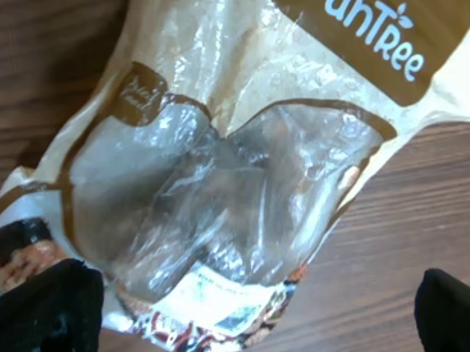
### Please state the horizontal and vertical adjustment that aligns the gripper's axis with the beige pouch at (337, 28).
right by 1.1 in; up by 1.8 in

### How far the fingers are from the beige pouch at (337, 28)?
3.3 in

